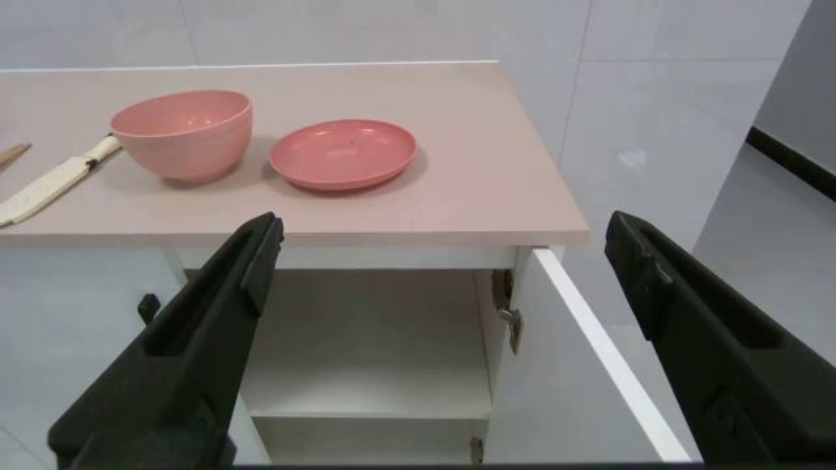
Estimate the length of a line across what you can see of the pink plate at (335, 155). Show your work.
Physical size ≈ 16.4 cm
Edges: (271, 155), (413, 155)
Size in the image = 413 - 271 = 142 px
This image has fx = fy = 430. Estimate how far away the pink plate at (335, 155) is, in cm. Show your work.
Distance from the camera = focal length · physical size / size in the image = 430 · 16.4 / 142 = 49.7 cm
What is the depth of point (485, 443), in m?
0.72
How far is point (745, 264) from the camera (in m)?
1.40
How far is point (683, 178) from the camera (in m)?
1.08
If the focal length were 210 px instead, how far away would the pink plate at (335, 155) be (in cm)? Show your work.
Distance from the camera = focal length · physical size / size in the image = 210 · 16.4 / 142 = 24.3 cm
